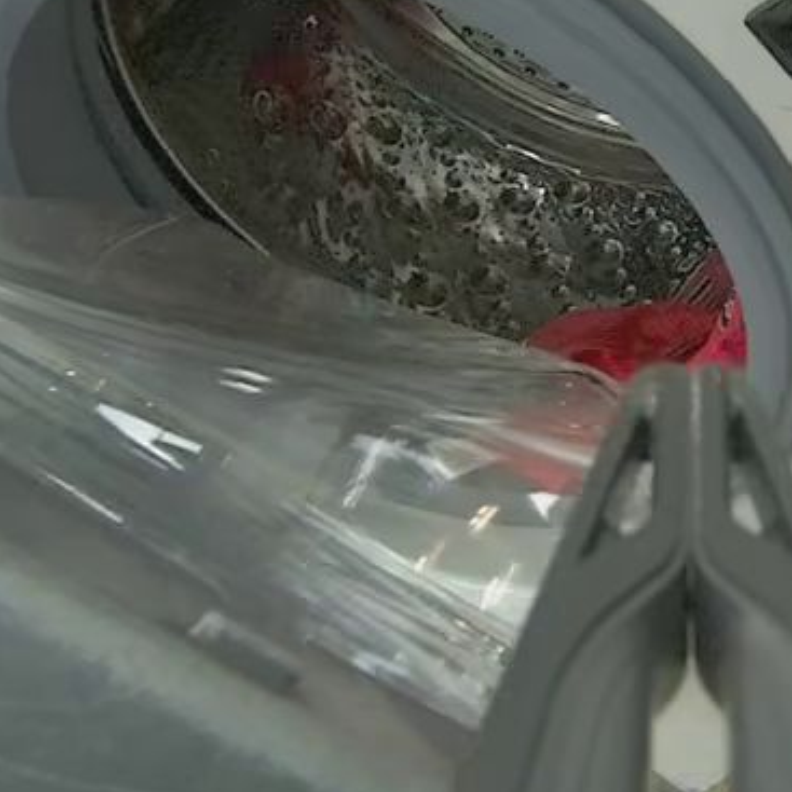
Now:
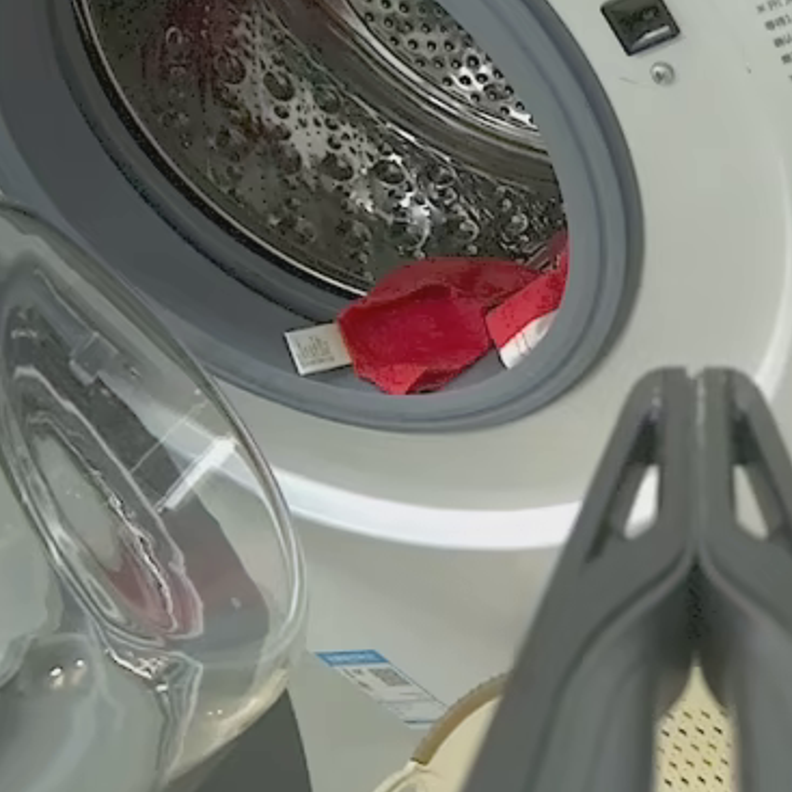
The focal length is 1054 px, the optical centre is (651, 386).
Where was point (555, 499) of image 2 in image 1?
hidden
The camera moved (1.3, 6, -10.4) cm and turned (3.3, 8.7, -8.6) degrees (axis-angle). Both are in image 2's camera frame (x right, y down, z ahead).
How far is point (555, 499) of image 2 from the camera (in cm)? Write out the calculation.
Same point in image 1: hidden, so can't triangulate
Depth by eye ≈ 57.8 cm
